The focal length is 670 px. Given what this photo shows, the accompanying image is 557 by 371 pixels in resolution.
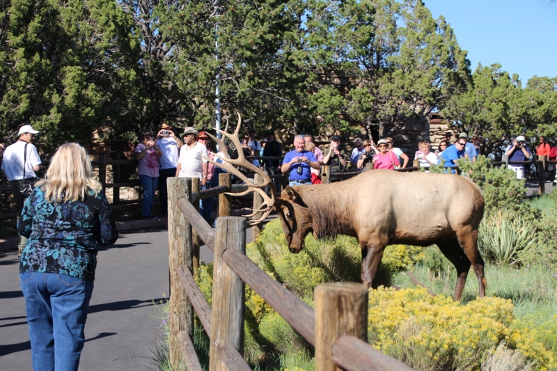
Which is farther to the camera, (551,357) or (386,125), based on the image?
(386,125)

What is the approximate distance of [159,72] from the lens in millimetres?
16766

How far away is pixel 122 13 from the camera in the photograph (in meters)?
14.8

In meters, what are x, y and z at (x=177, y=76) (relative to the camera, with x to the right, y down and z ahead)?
(-2.53, -2.73, 16.72)

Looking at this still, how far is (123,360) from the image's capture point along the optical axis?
18.9 feet

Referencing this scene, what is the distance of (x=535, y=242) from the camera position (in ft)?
33.3

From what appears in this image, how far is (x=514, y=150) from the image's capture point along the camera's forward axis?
2144 centimetres

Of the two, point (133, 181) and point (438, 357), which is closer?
point (438, 357)

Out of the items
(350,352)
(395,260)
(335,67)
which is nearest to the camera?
(350,352)

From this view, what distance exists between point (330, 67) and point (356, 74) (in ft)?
3.80

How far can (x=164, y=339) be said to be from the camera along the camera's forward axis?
6.26 m

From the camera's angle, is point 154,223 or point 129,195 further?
point 129,195

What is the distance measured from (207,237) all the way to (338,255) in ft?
12.6

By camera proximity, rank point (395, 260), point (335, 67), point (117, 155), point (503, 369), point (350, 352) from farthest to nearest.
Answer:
1. point (335, 67)
2. point (117, 155)
3. point (395, 260)
4. point (503, 369)
5. point (350, 352)

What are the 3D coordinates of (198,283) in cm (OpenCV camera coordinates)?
(-72, 88, 601)

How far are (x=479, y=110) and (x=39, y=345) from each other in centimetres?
2732

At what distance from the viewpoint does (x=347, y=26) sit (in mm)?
24516

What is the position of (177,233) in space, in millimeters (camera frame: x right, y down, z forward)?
(-800, 382, 5316)

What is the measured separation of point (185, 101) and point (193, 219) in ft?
43.8

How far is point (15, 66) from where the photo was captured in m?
12.0

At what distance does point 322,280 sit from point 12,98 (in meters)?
7.61

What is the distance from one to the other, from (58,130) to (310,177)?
4.94 m

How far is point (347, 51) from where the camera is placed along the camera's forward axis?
83.2 ft
